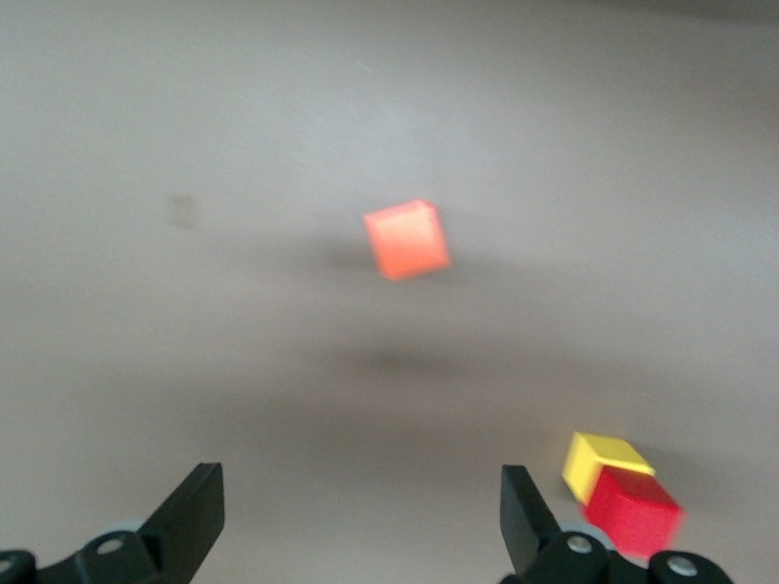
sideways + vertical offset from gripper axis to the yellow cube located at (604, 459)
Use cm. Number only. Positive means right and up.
(19.2, -9.8)
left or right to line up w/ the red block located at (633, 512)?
right
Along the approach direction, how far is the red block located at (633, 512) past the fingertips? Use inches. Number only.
7.1
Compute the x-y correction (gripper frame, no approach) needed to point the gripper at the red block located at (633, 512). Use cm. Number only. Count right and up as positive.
(19.2, -11.7)
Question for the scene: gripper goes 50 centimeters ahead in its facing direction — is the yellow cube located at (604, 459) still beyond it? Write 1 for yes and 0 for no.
0
